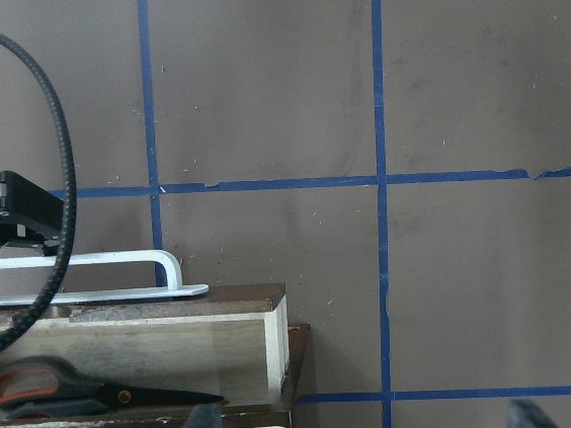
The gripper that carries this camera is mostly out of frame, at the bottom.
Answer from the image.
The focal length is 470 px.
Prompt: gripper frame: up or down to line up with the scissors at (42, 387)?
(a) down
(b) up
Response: a

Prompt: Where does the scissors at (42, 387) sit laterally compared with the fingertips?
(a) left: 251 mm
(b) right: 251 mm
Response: a

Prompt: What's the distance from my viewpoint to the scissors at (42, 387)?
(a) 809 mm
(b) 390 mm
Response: b

